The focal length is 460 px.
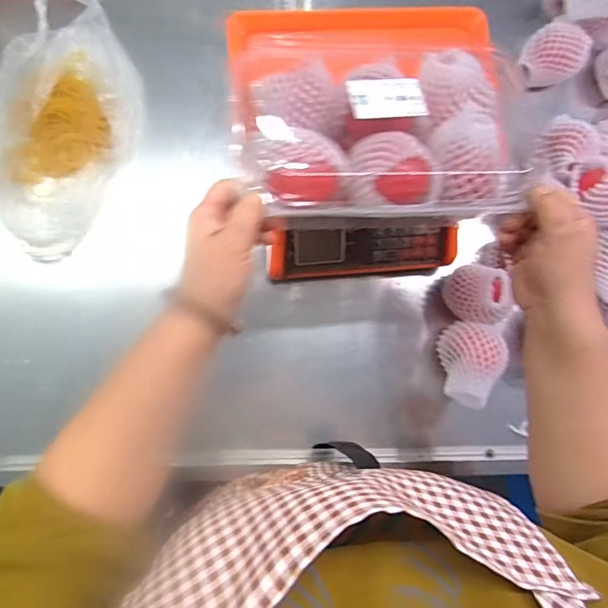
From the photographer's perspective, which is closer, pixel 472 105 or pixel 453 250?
pixel 472 105

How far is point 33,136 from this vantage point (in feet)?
1.748

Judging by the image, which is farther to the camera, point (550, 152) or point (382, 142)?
point (550, 152)

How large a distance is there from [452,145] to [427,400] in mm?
391

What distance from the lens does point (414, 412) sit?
0.685 metres

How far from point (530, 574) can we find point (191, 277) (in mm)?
266

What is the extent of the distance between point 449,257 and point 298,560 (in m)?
0.441

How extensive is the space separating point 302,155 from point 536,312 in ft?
0.793

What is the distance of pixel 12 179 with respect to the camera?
525 millimetres

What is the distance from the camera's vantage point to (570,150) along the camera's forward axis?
1.843 feet

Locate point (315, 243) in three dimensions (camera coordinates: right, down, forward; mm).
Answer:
(13, -71, 536)

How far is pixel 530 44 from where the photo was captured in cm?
59.7

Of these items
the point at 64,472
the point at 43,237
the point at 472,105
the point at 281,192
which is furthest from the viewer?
the point at 43,237

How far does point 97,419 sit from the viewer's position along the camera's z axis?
32.7cm

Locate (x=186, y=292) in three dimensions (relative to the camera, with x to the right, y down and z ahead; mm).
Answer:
(-87, -9, 332)

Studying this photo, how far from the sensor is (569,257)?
1.231 feet

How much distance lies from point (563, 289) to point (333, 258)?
248 mm

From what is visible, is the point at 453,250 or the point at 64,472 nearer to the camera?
the point at 64,472

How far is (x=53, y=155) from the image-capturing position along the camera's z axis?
54.1cm

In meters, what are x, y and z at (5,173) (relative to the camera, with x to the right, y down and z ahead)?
(-0.344, -0.151, 0.508)

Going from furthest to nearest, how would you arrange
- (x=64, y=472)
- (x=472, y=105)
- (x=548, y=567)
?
(x=472, y=105)
(x=64, y=472)
(x=548, y=567)

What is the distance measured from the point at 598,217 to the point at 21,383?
2.384ft

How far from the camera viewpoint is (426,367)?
0.660m
